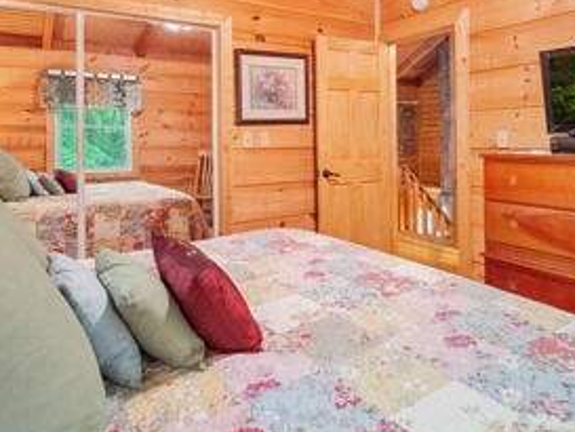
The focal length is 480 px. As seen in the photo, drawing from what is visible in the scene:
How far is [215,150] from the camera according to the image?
10.9 feet

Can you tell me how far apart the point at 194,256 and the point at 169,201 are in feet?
6.57

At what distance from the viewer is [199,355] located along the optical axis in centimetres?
121

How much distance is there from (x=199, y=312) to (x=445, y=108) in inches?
239

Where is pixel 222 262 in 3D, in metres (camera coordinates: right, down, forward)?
(-0.26, 0.16, 1.95)

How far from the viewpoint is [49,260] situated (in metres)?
1.30

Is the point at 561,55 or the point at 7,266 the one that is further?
the point at 561,55

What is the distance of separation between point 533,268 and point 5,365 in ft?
7.98

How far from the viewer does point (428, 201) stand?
492 cm

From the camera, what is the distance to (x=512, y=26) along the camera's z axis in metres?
2.92

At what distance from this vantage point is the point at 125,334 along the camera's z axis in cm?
112

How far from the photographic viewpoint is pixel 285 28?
3.46 metres

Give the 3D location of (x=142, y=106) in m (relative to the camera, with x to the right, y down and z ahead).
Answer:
(-0.95, -0.74, 3.08)

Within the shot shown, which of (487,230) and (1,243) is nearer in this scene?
(1,243)

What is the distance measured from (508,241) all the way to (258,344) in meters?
1.83

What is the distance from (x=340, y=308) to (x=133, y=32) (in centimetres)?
234

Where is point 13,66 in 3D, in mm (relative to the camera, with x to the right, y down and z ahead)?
(-1564, -868, 2641)

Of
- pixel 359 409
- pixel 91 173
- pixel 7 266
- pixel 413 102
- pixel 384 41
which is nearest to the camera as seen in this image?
pixel 7 266

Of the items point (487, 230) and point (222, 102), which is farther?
point (222, 102)

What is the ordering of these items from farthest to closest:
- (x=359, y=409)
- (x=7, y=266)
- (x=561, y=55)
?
(x=561, y=55) > (x=359, y=409) > (x=7, y=266)

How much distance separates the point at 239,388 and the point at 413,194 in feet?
13.8

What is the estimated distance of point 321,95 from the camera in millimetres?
3588

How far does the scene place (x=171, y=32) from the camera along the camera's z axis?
10.2 feet
